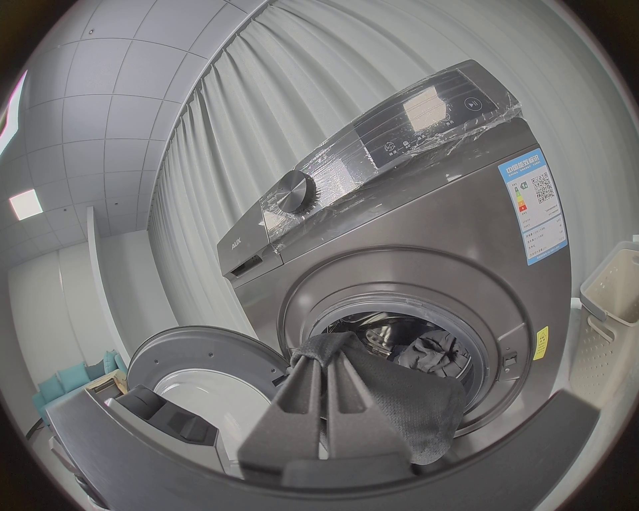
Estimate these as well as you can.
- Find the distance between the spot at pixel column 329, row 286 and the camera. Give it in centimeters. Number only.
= 26.5
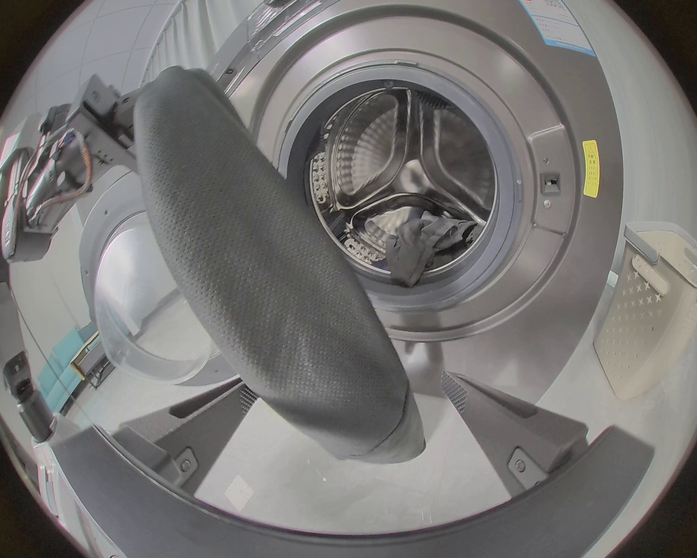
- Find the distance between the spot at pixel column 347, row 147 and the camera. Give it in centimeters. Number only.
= 48.0
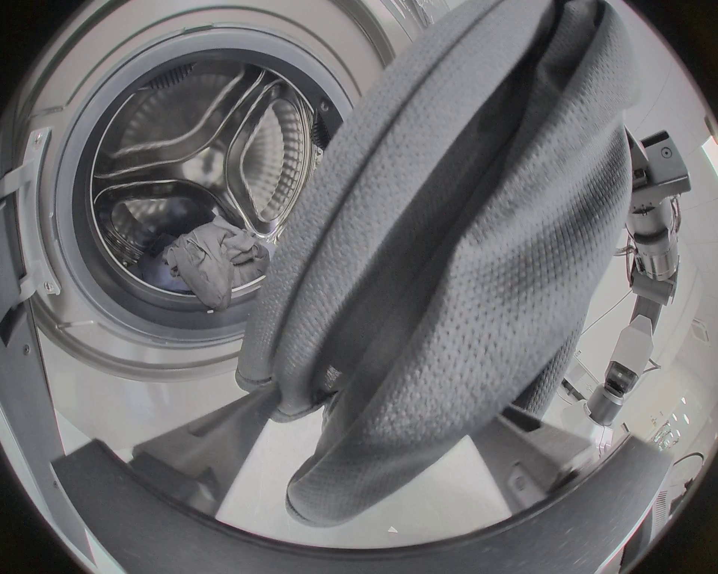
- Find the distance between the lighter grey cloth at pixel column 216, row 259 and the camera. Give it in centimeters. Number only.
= 23.2
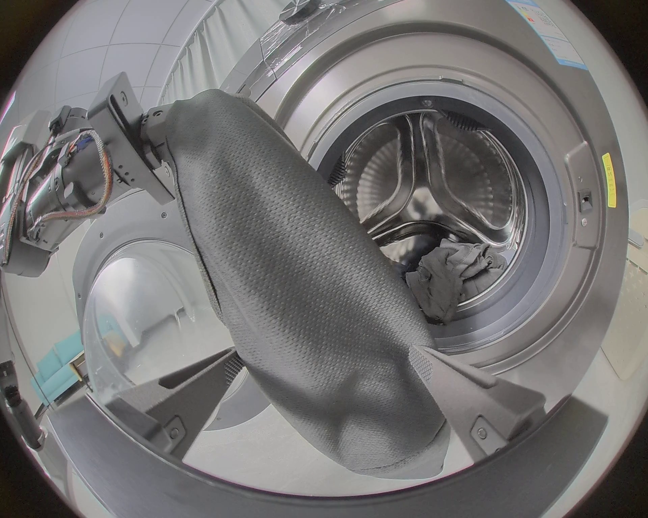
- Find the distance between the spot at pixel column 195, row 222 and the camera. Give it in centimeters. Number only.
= 7.3
